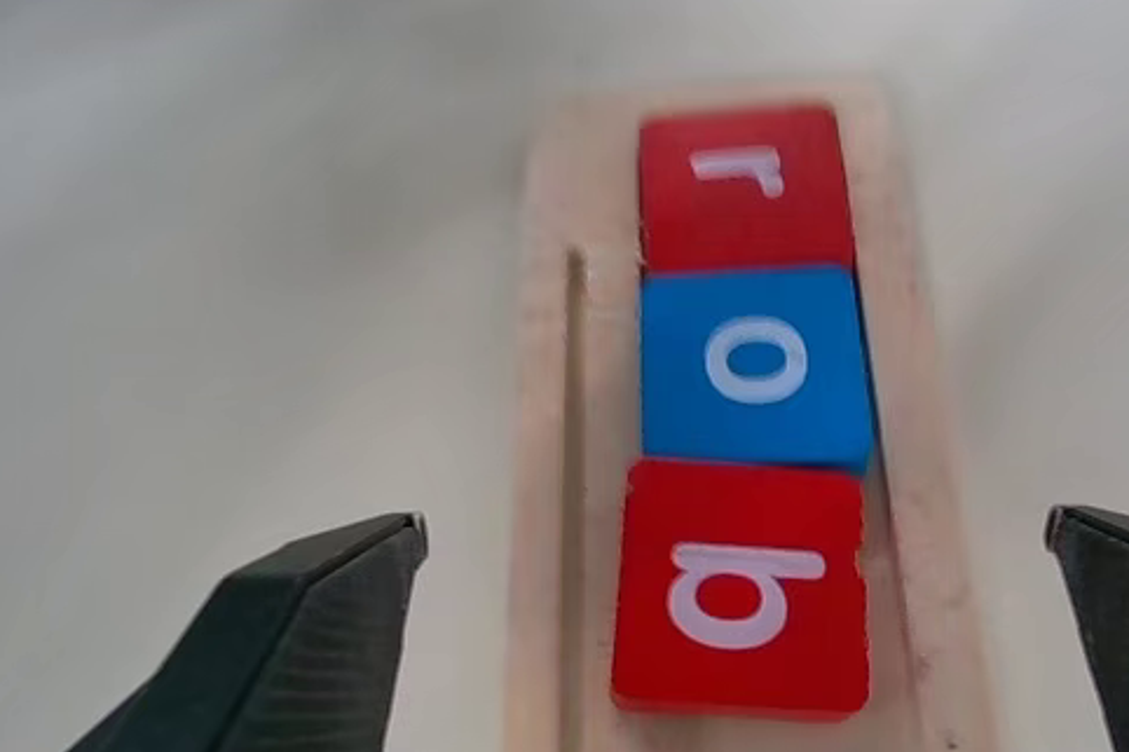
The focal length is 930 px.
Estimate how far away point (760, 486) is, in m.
0.13
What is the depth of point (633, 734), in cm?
12.5
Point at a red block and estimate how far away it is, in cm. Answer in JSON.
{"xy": [743, 589], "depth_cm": 12.3}
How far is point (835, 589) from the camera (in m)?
0.12
